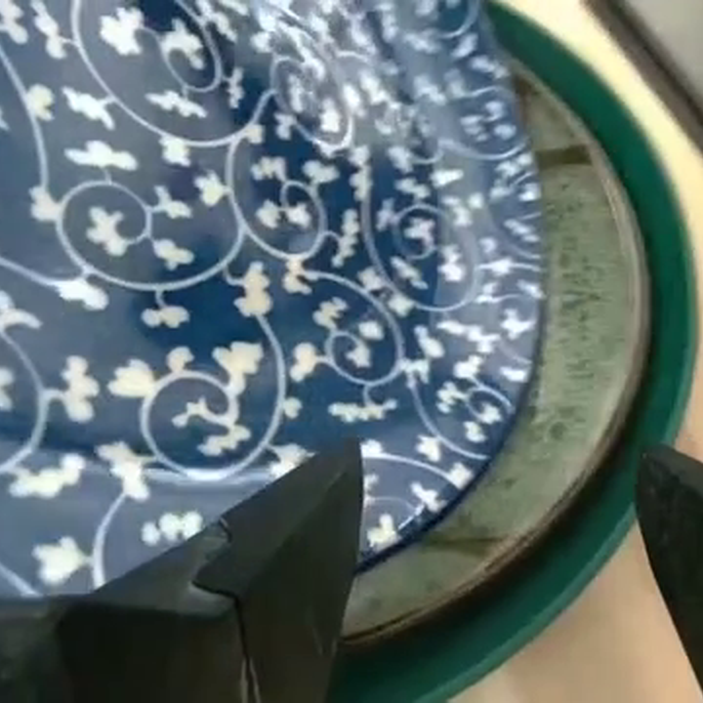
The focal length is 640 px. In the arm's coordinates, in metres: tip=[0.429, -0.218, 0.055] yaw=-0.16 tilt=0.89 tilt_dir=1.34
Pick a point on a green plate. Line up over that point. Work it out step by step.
Green plate: pixel (422, 664)
Going straight down, the gripper lands at: (475, 525)
Error right in the picture ≈ -0.012 m
Error up in the picture ≈ -0.028 m
Picture right, in the arm's axes = (cos(yaw), sin(yaw)) = (cos(-0.16), sin(-0.16)) = (0.987, -0.159)
Picture up, in the arm's axes = (-sin(yaw), cos(yaw)) = (0.159, 0.987)
Move = error right * picture right + error up * picture up = -0.012 * (0.987, -0.159) + (-0.028) * (0.159, 0.987) = (-0.016, -0.026) m
Goal = tip + move = (0.429, -0.218) + (-0.016, -0.026) = (0.413, -0.244) m
Distance to move = sqrt((-0.016)^2 + (-0.026)^2) = 0.031 m
Already lined up (within 0.02 m)? 0.031 >= 0.02, so no
